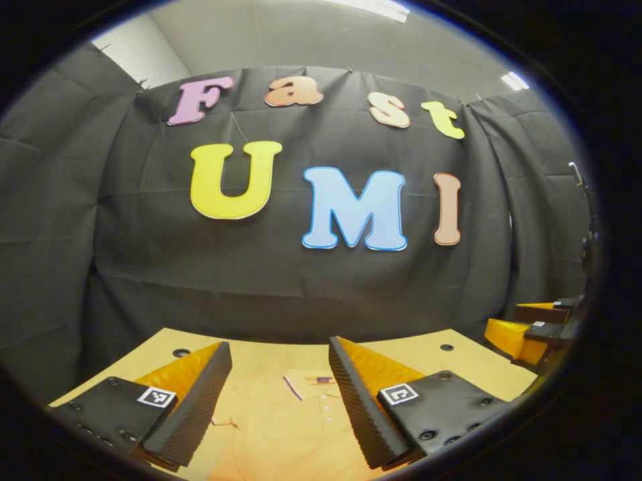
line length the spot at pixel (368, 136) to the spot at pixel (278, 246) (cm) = 43
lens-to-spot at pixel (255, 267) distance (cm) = 48
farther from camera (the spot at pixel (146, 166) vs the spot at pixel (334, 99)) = spot at pixel (334, 99)
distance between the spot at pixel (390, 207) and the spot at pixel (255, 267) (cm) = 38
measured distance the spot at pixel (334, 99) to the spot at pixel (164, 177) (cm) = 56
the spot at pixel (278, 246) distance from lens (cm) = 49
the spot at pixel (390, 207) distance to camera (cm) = 53
